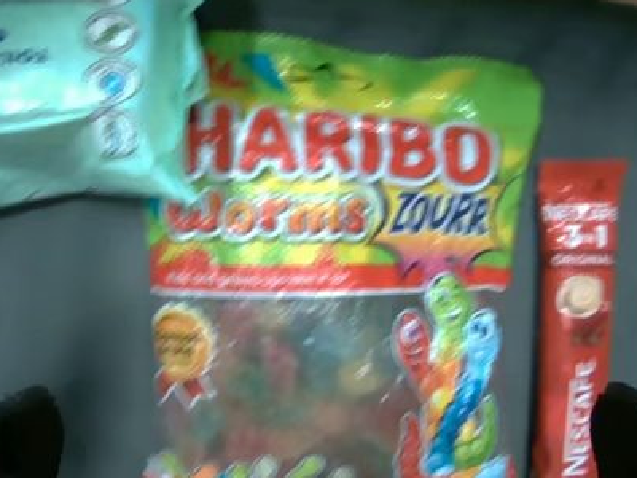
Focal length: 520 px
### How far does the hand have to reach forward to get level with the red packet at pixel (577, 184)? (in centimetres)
12.0 cm

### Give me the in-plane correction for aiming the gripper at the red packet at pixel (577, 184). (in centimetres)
Right by 9.8 cm / up by 0.0 cm

